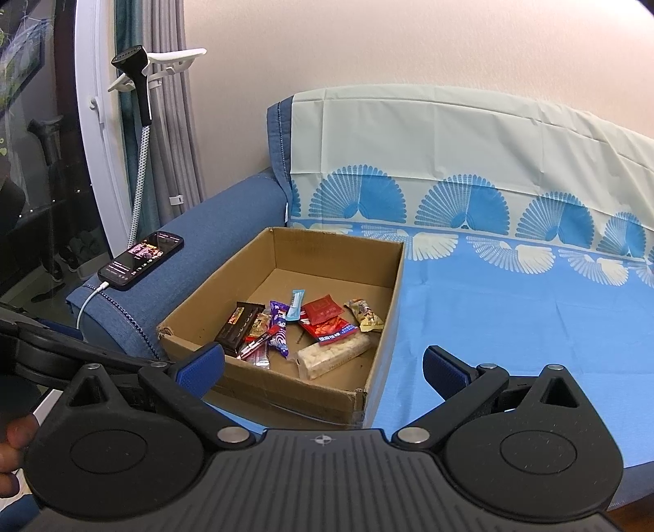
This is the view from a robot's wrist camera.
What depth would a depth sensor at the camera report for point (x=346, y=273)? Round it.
61cm
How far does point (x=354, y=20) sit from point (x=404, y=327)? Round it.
90cm
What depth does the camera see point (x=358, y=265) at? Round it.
59cm
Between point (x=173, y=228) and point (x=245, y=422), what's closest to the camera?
Point (x=245, y=422)
